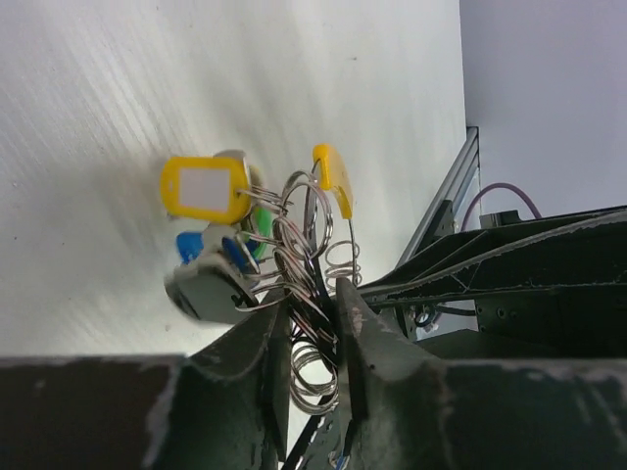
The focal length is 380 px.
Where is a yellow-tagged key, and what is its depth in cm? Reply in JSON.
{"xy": [199, 185], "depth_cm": 14.1}
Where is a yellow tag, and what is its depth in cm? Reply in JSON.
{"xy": [334, 175], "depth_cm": 13.9}
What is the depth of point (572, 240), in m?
0.119
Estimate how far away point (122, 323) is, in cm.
15.1
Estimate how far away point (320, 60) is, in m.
0.249
